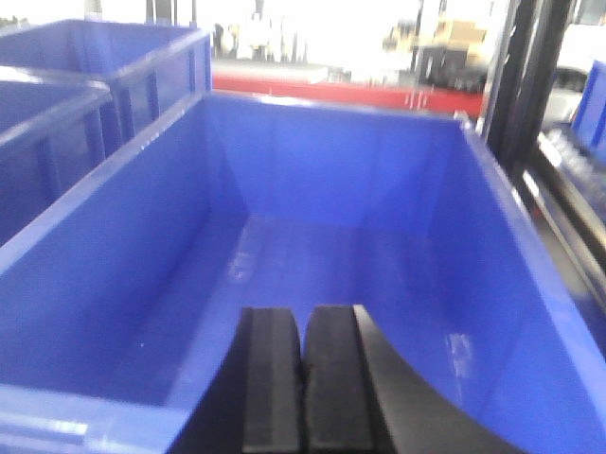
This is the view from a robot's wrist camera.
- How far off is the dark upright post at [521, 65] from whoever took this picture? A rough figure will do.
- 85 centimeters.
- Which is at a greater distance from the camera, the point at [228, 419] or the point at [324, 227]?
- The point at [324, 227].
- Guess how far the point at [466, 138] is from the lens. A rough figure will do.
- 53 centimeters.
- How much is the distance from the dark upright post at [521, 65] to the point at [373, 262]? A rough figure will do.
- 52 centimeters.
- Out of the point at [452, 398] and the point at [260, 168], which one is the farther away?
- The point at [260, 168].
